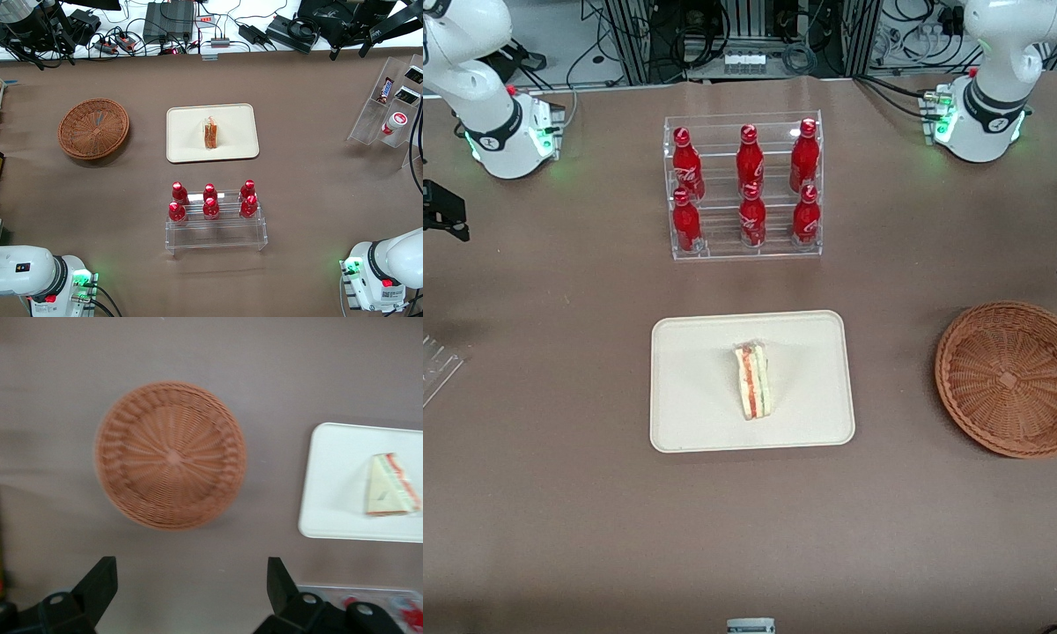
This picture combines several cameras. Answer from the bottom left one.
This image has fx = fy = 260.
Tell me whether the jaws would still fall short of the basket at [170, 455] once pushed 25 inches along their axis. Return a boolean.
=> false
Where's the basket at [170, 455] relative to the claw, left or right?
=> left
